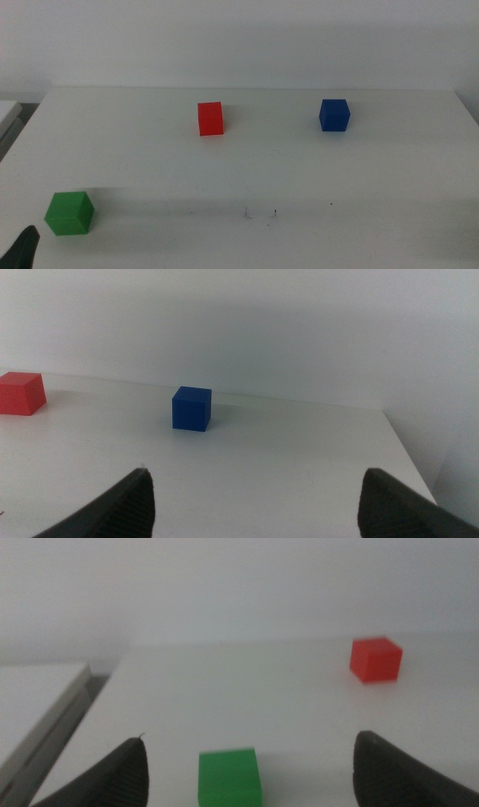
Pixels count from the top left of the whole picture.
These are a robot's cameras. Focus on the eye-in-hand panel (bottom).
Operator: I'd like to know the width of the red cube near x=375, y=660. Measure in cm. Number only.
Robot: 6.9
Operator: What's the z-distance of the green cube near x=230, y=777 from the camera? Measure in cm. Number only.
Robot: 27.0
